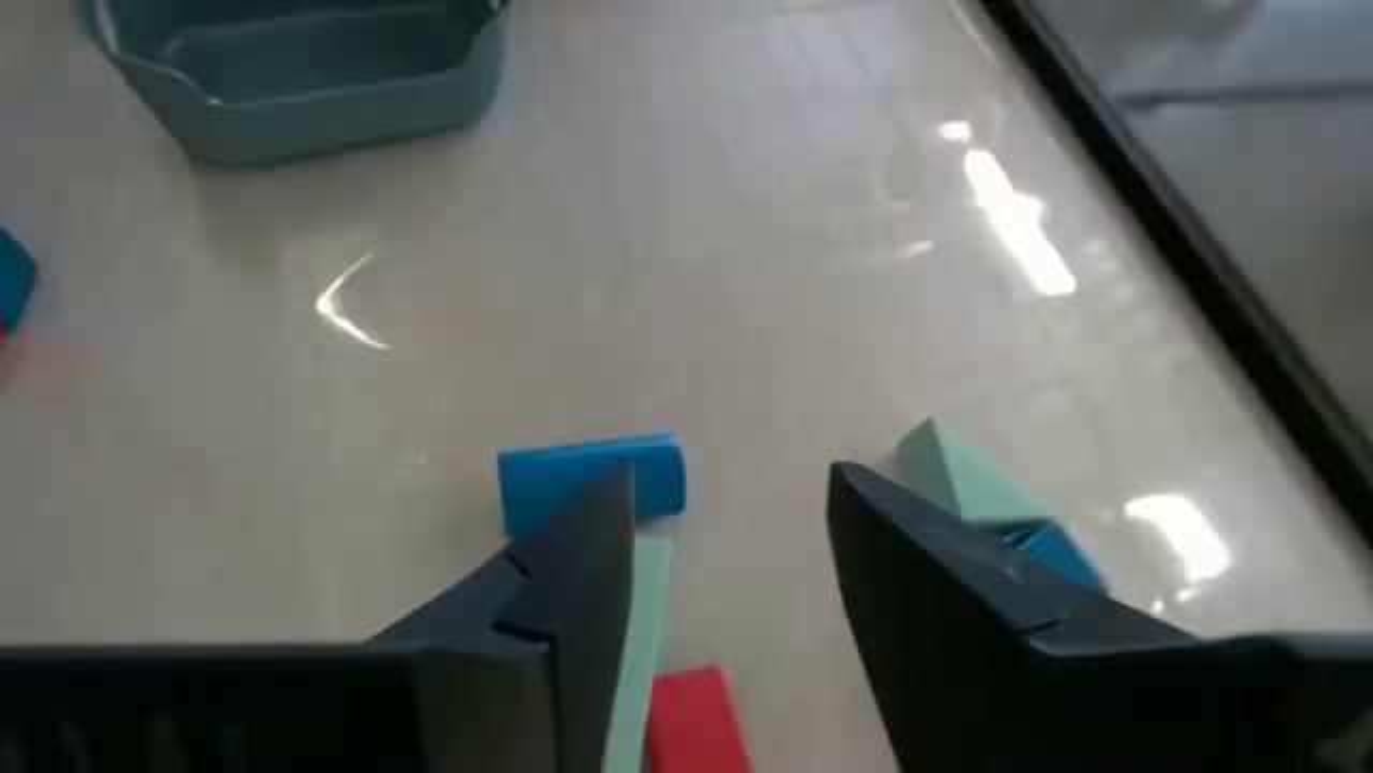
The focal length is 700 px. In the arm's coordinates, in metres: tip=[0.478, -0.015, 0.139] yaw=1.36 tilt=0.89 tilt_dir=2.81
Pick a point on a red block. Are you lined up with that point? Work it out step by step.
Red block: at (698, 720)
Where the gripper would land if it went straight down: (649, 648)
Error right in the picture ≈ 0.015 m
Error up in the picture ≈ -0.023 m
Picture right, in the arm's axes = (cos(yaw), sin(yaw)) = (cos(1.36), sin(1.36)) = (0.209, 0.978)
Picture up, in the arm's axes = (-sin(yaw), cos(yaw)) = (-0.978, 0.209)
Move = error right × picture right + error up × picture up = 0.015 × (0.209, 0.978) + (-0.023) × (-0.978, 0.209) = (0.026, 0.010) m
Target = tip + move = (0.478, -0.015) + (0.026, 0.010) = (0.504, -0.005) m
Length of the move = √(0.026² + 0.010²) = 0.028 m
Lined up (within 0.02 m)? 0.028 ≥ 0.02, so no
